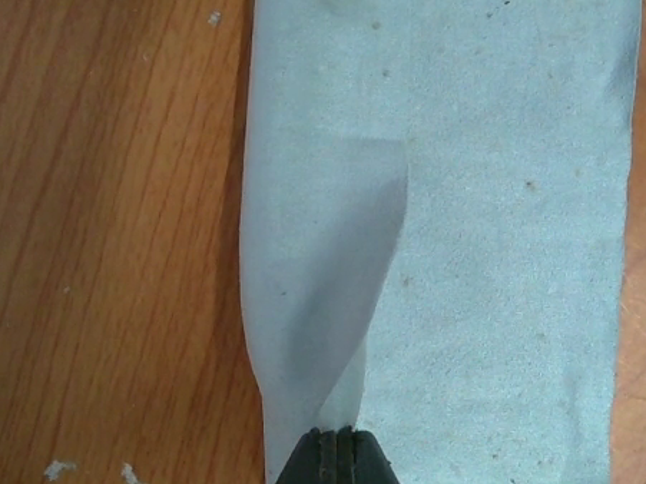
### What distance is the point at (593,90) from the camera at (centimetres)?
13.5 centimetres

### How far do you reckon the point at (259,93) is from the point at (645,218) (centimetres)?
9.7 centimetres

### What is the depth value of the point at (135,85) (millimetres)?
136 millimetres

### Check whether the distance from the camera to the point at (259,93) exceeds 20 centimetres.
no

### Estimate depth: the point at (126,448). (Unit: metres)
0.131 metres

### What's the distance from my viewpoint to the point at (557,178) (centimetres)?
13.3 centimetres

